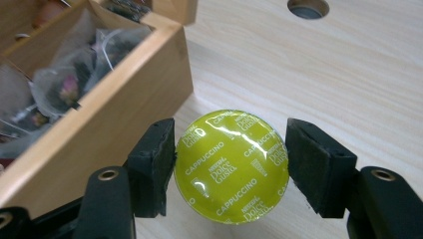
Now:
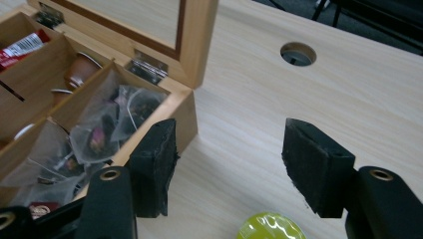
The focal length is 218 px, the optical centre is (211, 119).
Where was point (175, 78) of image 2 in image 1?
[161, 12]
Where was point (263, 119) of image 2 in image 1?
[269, 75]
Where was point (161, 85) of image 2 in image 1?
[144, 21]
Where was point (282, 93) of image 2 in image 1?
[291, 47]
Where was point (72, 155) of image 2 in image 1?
[36, 107]
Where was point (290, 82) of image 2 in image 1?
[300, 36]
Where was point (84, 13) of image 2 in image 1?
out of view
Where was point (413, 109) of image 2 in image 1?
out of view
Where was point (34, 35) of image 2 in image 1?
out of view
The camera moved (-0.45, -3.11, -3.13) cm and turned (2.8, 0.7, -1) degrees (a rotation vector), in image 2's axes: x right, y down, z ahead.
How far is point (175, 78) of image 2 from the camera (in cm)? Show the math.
Match in image 1: (161, 12)
Lens distortion: small
With the camera's turn undone = (161, 12) rotated by (-2.8, -0.7, 1) degrees = (161, 24)
Shift in y = 24 - 78 = -54 px
Pixels from centre = 24 - 119 = -95 px
Depth = (focal length · move down - pixels from centre · move ahead) / shift = (218 · (-3.11) - (-95) · (-3.13)) / (-54) = (-677.98 - 297.35) / (-54) = -975.33 / (-54) = 18.1 cm
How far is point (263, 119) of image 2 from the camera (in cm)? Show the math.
Match in image 1: (269, 75)
Lens distortion: small
With the camera's turn undone = (269, 75) rotated by (-2.8, -0.7, 1) degrees = (266, 87)
Shift in y = 87 - 119 = -32 px
Pixels from centre = 87 - 119 = -32 px
Depth = (focal length · move down - pixels from centre · move ahead) / shift = (218 · (-3.11) - (-32) · (-3.13)) / (-32) = (-677.98 - 100.16) / (-32) = -778.14 / (-32) = 24.3 cm
